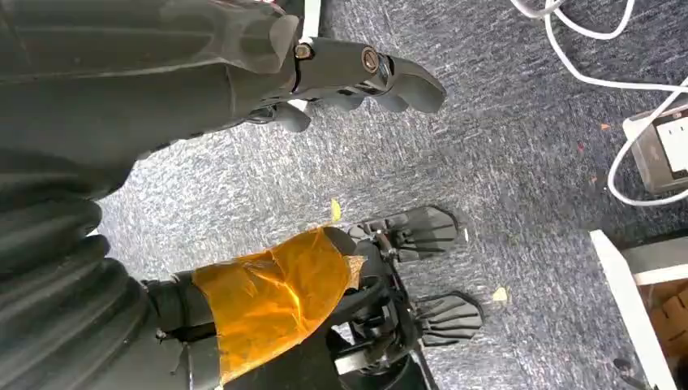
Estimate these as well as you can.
- the surface at (x=467, y=312) camera range: 73.4 cm
- measured depth of the surface at (x=383, y=291): 35.9 cm
- the surface at (x=469, y=78) distance to camera: 65.1 cm
- more distant of the surface at (x=501, y=353) / the surface at (x=635, y=23): the surface at (x=501, y=353)
- straight-line distance the surface at (x=467, y=312) to the surface at (x=383, y=291): 45.8 cm
- the surface at (x=427, y=328) → the surface at (x=469, y=78) length: 53.2 cm
- the surface at (x=565, y=370) distance to camera: 68.0 cm
